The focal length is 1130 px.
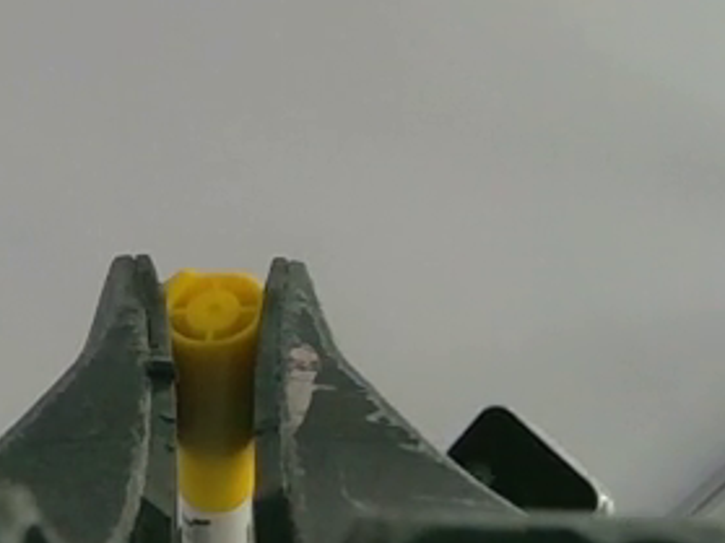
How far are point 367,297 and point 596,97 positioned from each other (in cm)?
20.3

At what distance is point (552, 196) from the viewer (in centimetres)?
76.5

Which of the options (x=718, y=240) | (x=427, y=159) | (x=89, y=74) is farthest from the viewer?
(x=718, y=240)

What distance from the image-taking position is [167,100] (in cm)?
69.7

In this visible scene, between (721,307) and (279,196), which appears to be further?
(721,307)

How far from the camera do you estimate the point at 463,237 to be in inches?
29.72

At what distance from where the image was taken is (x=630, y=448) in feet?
2.65

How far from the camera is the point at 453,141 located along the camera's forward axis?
0.74 metres

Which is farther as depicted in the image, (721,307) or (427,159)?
(721,307)

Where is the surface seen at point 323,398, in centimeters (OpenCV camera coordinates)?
(-0.4, 1.1, 9.8)

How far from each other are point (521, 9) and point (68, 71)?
0.30 metres

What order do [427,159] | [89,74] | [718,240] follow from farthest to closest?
[718,240] → [427,159] → [89,74]

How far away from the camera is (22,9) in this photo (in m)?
0.67

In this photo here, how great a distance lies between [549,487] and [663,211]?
503 millimetres

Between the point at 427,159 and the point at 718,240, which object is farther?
the point at 718,240

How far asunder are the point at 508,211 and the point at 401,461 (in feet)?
2.24

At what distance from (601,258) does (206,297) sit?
67.7 centimetres

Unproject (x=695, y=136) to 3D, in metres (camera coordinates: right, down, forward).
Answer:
(0.222, -0.093, 0.782)

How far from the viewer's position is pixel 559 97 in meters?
0.76

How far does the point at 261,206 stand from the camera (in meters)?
0.72

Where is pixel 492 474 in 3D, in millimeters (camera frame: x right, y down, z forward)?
(34, 54, 318)

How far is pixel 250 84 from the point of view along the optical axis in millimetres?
707

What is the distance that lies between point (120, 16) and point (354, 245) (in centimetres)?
21.1
